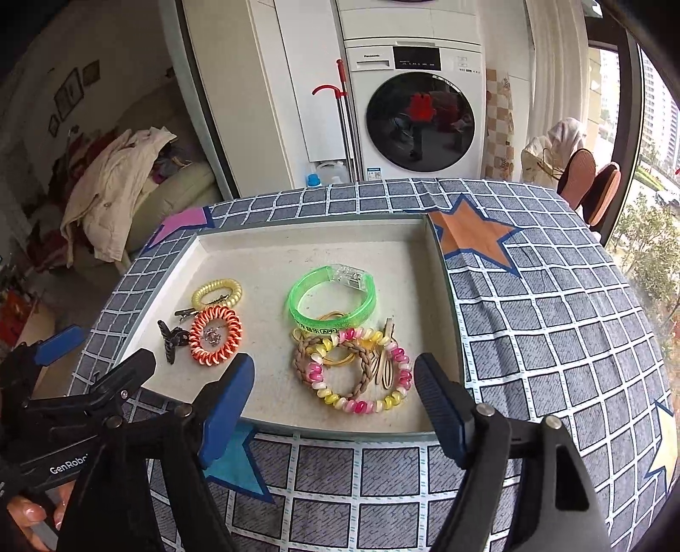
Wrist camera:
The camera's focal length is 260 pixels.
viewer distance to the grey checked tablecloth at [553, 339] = 168 mm
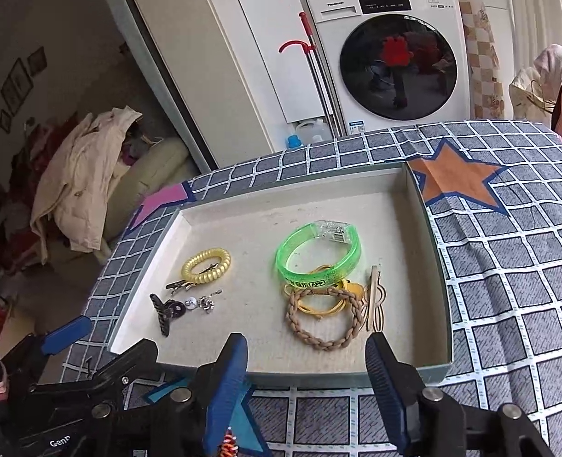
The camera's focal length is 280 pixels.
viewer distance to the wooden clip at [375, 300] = 201 mm
